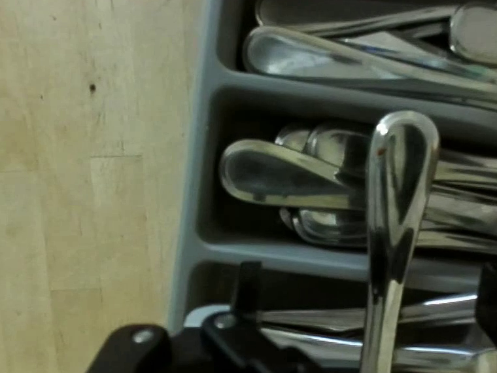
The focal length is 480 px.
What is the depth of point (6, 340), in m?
0.224
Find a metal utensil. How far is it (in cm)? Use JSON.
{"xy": [403, 153], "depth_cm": 16.9}
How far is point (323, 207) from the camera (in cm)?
19.4
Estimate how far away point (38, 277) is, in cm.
22.1
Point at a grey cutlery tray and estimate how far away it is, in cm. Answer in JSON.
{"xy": [234, 231], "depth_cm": 19.8}
